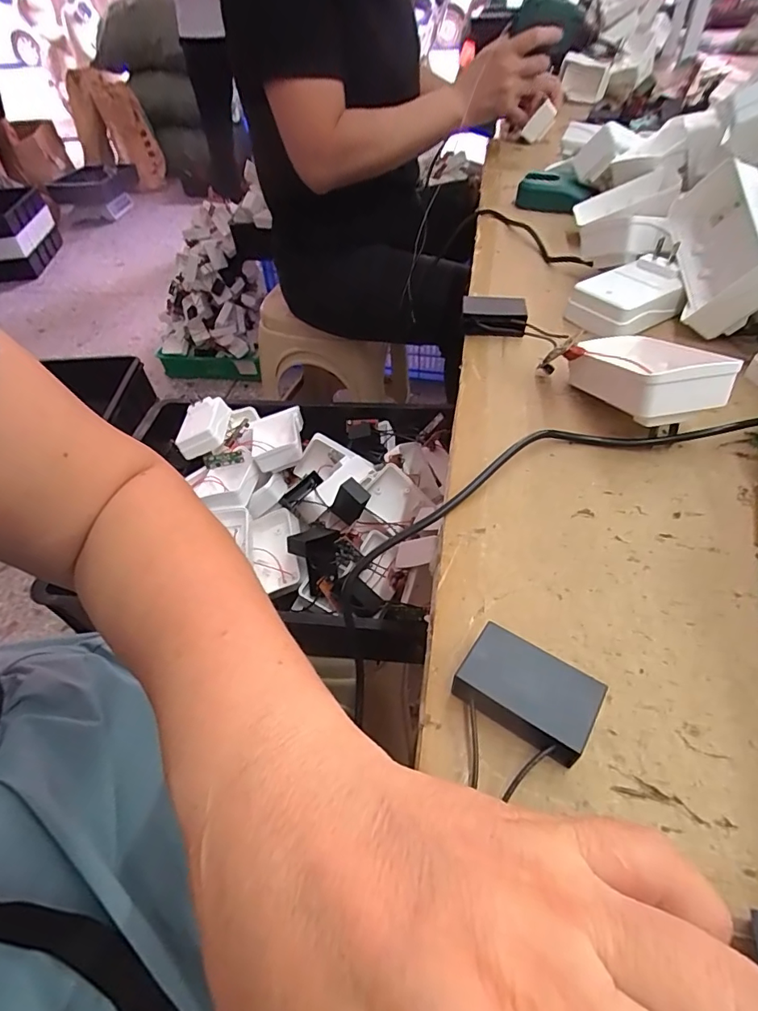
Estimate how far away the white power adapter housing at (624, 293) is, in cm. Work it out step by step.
Edges: (564, 317), (676, 258)
Actual size: about 9.9 cm
Size in the image = sqrt((676 - 564)^2 + (317 - 258)^2) = 127 px
Focal length: about 490 px
Distance from the camera = focal length * actual size / size in the image = 490 * 9.9 / 127 = 38.2 cm
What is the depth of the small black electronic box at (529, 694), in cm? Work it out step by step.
Edges: (465, 656), (591, 731)
Actual size: about 5.6 cm
Size in the image = sqrt((591 - 465)^2 + (731 - 656)^2) = 147 px
Distance from the camera = focal length * actual size / size in the image = 490 * 5.6 / 147 = 18.7 cm
